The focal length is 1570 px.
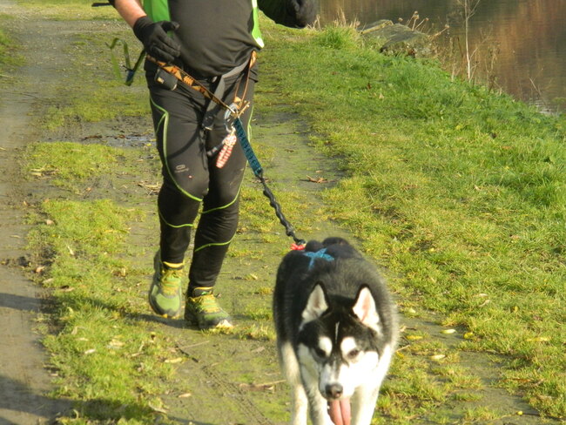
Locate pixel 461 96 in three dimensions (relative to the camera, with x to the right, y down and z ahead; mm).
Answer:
(2572, -1671, 22609)

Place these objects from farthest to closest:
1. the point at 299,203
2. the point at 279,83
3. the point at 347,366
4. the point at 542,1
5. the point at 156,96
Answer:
the point at 542,1 > the point at 279,83 > the point at 299,203 > the point at 156,96 > the point at 347,366

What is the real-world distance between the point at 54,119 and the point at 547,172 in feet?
27.1

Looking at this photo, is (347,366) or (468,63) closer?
(347,366)

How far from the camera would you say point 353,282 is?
736cm

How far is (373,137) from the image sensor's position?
63.7ft

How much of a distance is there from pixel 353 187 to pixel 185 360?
676cm

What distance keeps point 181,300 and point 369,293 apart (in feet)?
12.6

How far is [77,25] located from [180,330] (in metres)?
33.7

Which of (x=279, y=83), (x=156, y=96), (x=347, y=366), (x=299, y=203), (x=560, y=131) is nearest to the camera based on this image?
(x=347, y=366)

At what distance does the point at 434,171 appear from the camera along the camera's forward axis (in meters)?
16.6

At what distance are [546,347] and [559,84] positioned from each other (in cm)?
2052

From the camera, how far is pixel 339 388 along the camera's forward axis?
21.3ft

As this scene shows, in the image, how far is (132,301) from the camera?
10.8m

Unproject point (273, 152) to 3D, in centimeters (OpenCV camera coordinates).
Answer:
(-11, -70, 1856)

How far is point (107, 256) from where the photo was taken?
40.3 ft

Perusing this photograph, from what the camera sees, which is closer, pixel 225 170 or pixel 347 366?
pixel 347 366

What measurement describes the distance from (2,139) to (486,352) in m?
11.0

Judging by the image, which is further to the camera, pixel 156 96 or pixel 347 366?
pixel 156 96

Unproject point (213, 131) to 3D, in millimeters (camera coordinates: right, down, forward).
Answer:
(-403, -469, 9164)

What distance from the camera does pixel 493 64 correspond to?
30.6 metres

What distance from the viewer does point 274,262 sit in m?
12.5

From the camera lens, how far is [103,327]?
9812 millimetres
